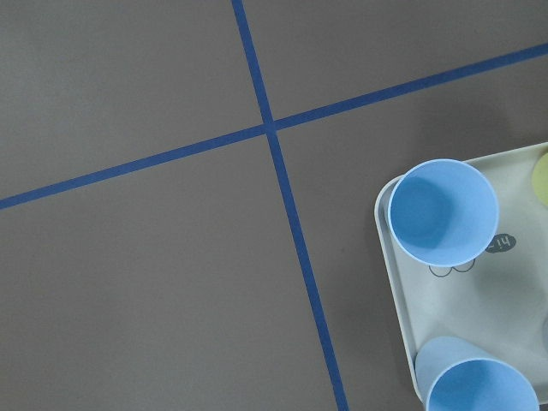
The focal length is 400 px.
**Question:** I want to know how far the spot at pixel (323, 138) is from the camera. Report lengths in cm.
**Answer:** The spot at pixel (323, 138) sits 38.0 cm from the camera.

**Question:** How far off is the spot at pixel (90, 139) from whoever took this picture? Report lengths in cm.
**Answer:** The spot at pixel (90, 139) is at a depth of 40.8 cm.

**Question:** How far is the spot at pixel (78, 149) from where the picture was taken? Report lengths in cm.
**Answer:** In camera coordinates, the spot at pixel (78, 149) has a depth of 41.0 cm.

